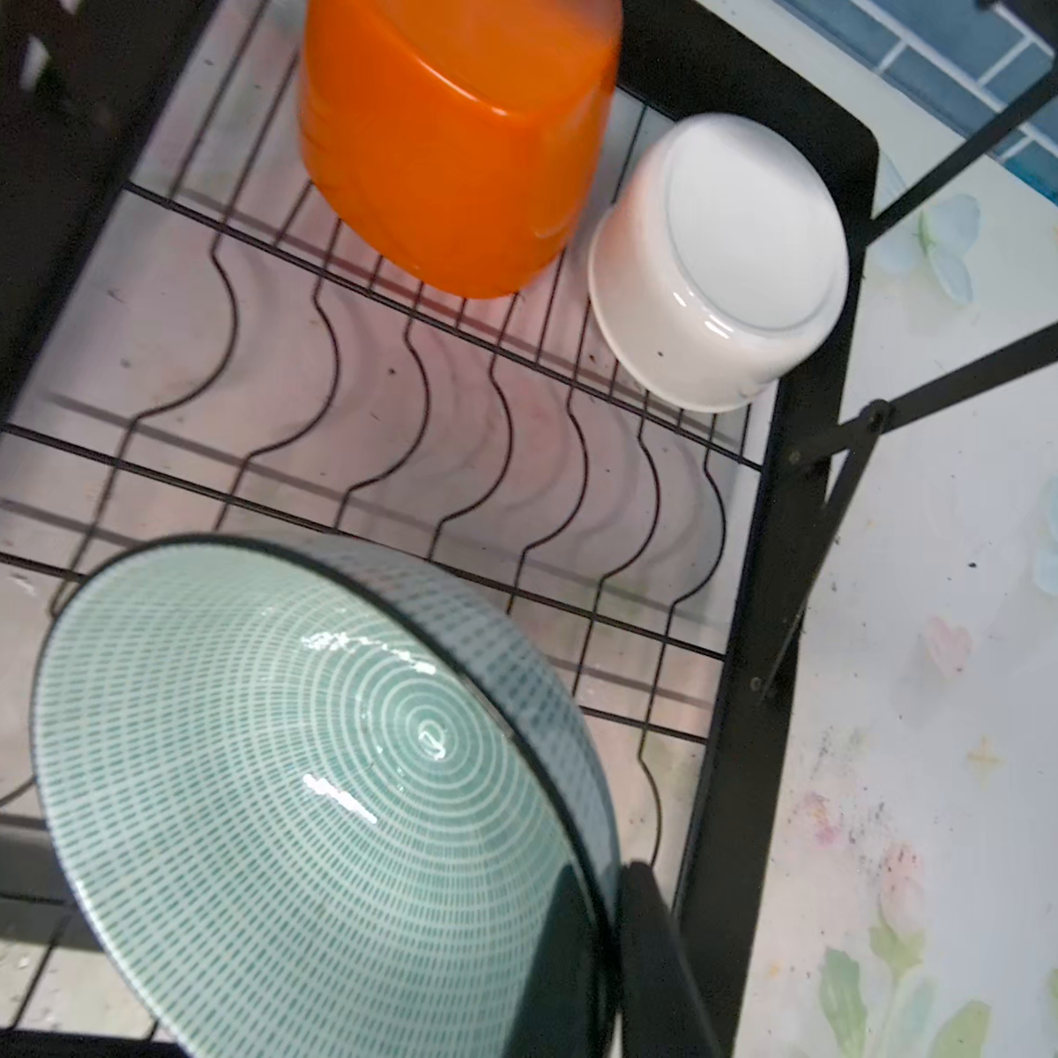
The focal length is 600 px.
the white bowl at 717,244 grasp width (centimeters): 11.2
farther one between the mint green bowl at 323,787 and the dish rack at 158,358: dish rack
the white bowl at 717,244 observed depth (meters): 0.238
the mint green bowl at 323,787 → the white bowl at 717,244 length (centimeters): 22.3
